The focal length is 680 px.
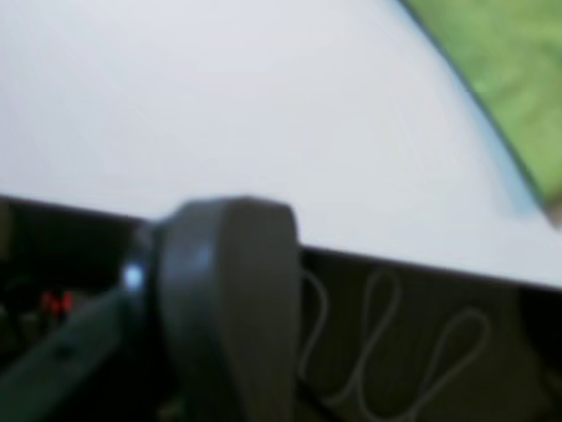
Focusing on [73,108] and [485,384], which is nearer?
[73,108]

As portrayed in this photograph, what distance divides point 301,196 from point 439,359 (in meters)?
0.752

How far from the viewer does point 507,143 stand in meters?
0.168

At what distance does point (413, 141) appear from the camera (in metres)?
0.176

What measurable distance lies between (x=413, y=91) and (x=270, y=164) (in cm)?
4.1

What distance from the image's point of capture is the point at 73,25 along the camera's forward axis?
192 mm

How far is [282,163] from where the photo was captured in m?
0.181

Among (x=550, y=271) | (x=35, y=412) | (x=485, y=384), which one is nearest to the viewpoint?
(x=35, y=412)

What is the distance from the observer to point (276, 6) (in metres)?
0.184

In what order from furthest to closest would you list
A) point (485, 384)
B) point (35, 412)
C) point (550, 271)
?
point (485, 384) → point (550, 271) → point (35, 412)

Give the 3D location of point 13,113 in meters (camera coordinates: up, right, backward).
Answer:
(0.022, -0.063, -0.193)

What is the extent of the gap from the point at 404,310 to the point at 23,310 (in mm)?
451

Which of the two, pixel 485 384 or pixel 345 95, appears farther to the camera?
pixel 485 384

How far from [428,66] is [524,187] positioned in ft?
0.129

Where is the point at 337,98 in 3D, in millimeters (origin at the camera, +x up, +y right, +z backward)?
(28, 15, -180)

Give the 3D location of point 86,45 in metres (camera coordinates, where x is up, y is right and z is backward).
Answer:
(0.039, -0.045, -0.191)

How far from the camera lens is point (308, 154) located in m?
0.180

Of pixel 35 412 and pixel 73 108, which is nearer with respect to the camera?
pixel 35 412

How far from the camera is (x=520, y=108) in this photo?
16.7 cm

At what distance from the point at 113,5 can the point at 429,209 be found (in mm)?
92

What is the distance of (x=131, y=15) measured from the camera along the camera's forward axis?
0.190m

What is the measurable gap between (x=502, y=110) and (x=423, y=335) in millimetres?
749

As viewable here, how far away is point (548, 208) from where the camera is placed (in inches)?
6.65
